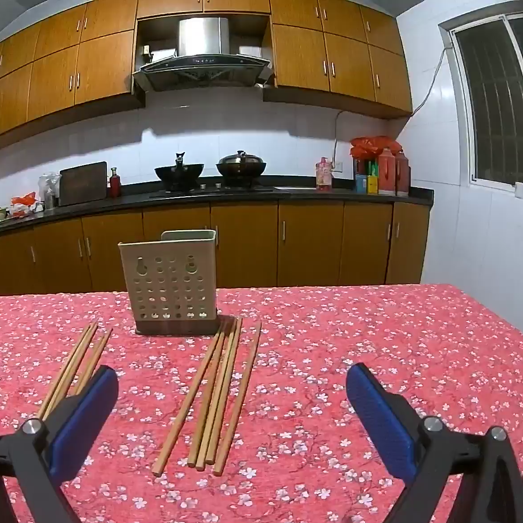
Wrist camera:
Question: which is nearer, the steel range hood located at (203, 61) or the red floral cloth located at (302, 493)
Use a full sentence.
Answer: Of the steel range hood located at (203, 61) and the red floral cloth located at (302, 493), the camera is closer to the red floral cloth.

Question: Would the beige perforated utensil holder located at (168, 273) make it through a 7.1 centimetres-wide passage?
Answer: no

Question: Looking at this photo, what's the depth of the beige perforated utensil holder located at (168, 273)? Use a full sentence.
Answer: The distance from the camera to the beige perforated utensil holder located at (168, 273) is 36.8 centimetres.

